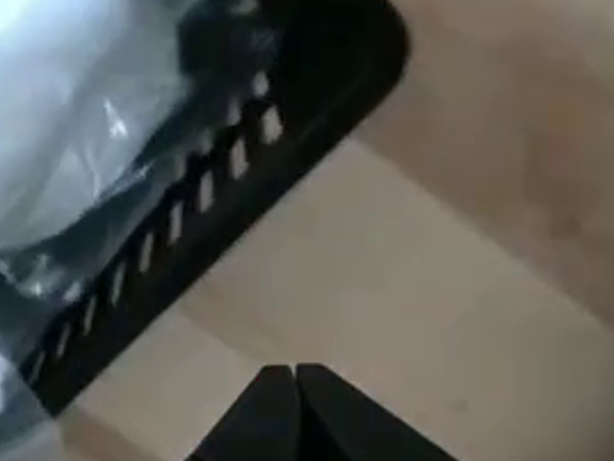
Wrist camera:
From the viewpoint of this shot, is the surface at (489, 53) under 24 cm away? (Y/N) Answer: Y
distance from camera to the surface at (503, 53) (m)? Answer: 0.147 m
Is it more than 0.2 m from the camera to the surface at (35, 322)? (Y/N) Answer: N
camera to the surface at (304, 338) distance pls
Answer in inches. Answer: 6.5 in
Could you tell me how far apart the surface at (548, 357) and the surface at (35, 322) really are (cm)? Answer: 10.9 cm
